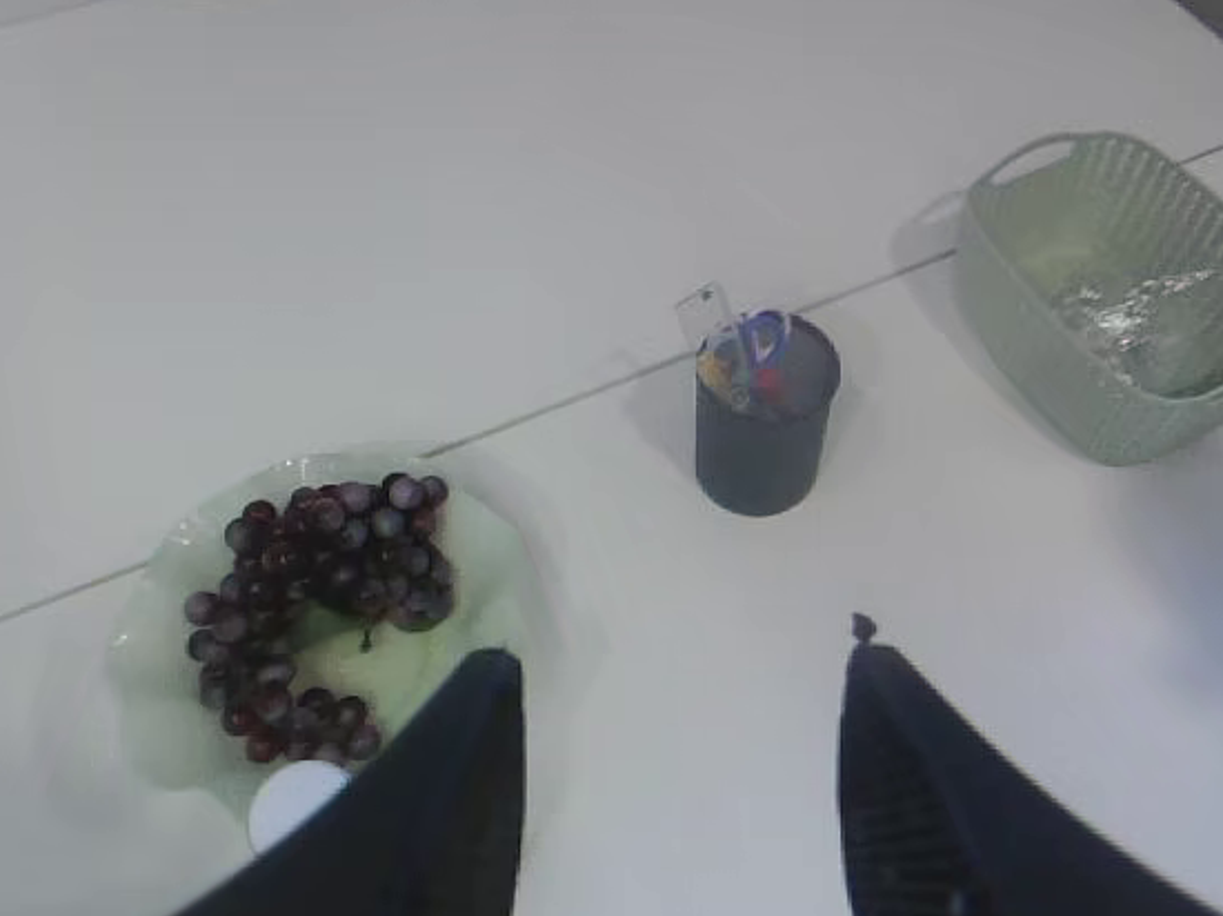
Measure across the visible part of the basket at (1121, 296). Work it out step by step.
True size ≈ 17.5 cm
Edge pixels: (1019, 390), (1212, 196)
Size in pixels = √((1212 - 1019)² + (390 - 196)²) = 274 px
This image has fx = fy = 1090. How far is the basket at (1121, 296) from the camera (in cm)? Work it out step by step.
Depth = focal length · true size / size in pixels = 1090 · 17.5 / 274 = 69.6 cm
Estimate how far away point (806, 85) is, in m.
0.915
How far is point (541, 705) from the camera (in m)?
0.618
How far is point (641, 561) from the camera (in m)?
0.668
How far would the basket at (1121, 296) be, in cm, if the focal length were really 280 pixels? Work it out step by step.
Depth = focal length · true size / size in pixels = 280 · 17.5 / 274 = 17.9 cm
